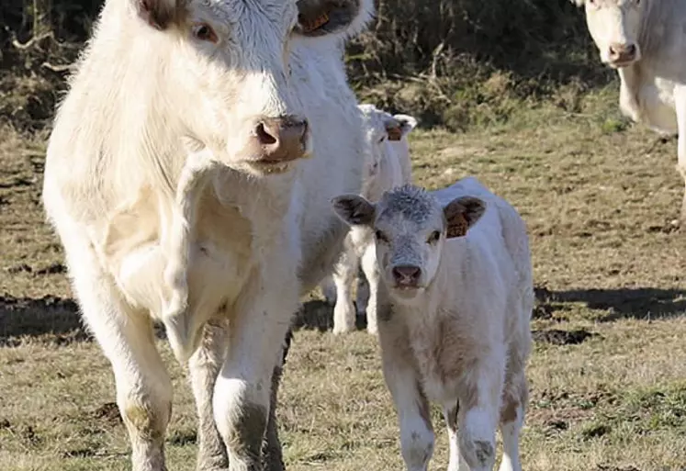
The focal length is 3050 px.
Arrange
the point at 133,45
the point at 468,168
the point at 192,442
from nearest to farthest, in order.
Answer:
the point at 133,45 < the point at 192,442 < the point at 468,168

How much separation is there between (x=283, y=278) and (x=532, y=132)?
87.1ft

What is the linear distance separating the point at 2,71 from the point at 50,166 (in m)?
28.4

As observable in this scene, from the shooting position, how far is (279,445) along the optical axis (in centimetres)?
1381

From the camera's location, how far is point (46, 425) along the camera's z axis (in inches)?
639

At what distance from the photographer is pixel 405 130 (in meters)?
25.8

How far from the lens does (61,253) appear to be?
95.6 feet

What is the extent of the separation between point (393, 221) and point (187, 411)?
446cm

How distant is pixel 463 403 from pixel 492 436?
29cm

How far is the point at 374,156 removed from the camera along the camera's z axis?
75.6 ft

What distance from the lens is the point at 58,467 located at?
1396 cm

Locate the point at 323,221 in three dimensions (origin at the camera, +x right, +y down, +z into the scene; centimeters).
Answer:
(-9, -6, 1366)

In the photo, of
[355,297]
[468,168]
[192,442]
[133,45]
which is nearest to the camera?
[133,45]

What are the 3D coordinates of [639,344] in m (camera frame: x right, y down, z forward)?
(1.96, 0.72, 20.19)

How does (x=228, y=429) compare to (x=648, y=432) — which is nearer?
(x=228, y=429)

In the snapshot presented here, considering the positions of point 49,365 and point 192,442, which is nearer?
point 192,442

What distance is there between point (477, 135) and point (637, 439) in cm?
2410

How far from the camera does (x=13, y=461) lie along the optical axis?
14062 millimetres

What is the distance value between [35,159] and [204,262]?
24.5 metres

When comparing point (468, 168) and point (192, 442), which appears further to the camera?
point (468, 168)

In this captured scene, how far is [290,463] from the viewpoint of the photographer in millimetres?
14336

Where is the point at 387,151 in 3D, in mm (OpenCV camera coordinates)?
(360, -683, 24937)

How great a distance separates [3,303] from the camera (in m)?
25.1
